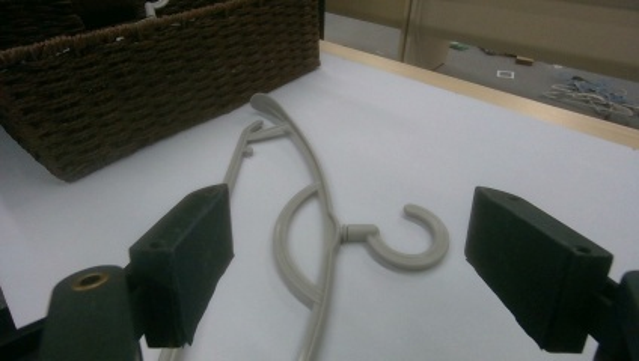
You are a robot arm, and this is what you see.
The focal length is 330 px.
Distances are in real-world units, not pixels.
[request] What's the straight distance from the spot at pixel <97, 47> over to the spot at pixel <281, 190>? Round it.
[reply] 20 cm
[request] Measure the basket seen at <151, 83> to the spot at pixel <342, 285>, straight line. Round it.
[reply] 28 cm
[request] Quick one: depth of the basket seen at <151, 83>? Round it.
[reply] 33 cm
